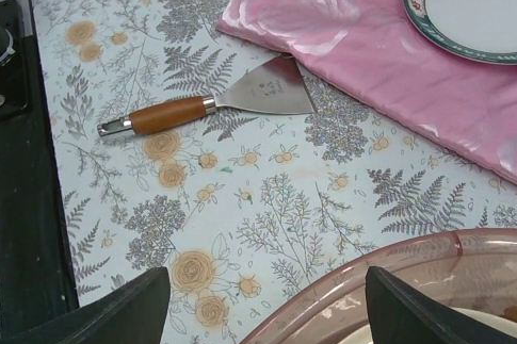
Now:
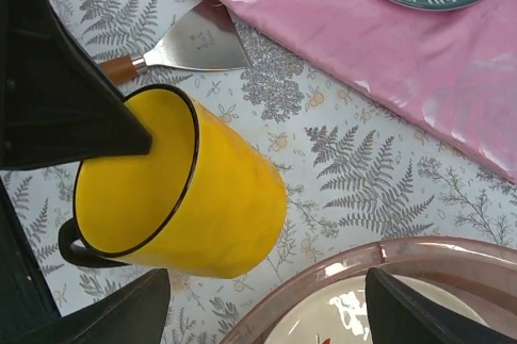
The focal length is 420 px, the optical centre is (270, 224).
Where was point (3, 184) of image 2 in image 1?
[62, 204]
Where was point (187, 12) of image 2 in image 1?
[259, 65]
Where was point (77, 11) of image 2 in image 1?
[162, 64]
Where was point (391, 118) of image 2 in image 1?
[462, 165]
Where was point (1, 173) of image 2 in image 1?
[63, 193]
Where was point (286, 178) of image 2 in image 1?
[344, 217]
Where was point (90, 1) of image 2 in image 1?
[174, 57]
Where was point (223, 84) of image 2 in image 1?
[286, 126]
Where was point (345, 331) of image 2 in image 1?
out of view
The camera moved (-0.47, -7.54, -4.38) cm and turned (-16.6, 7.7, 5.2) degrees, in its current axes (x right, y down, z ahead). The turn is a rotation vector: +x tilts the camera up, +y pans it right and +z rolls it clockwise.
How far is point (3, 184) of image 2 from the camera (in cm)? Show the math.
Same point in image 1: (62, 204)
Lens distortion: small
Corrected for the turn = (62, 204) rotated by (16.6, -7.7, -5.2) degrees = (-35, 95)
Disparity in y = 95 − 184 = -89 px
Pixels from centre = 95 − 224 = -129 px
Depth = (focal length × move down − pixels from centre × move ahead) / disparity = (420 × (-7.54) − (-129) × (-4.38)) / (-89) = (-3166.8 − 565.02) / (-89) = -3731.82 / (-89) = 41.9 cm
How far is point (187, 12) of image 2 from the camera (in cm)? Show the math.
Same point in image 1: (259, 65)
Lens distortion: small
Corrected for the turn = (259, 65) rotated by (16.6, -7.7, -5.2) degrees = (171, -96)
Disparity in y = -96 − 12 = -108 px
Pixels from centre = -96 − 224 = -320 px
Depth = (focal length × move down − pixels from centre × move ahead) / disparity = (420 × (-7.54) − (-320) × (-4.38)) / (-108) = (-3166.8 − 1401.6) / (-108) = -4568.4 / (-108) = 42.3 cm
